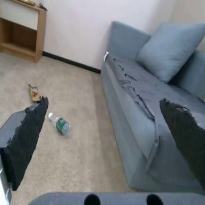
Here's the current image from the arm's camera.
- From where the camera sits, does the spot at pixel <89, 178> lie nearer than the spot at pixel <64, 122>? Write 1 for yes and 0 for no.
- 1
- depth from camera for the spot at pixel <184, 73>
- That's 1332 mm.
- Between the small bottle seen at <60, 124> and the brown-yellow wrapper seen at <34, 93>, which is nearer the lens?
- The small bottle.
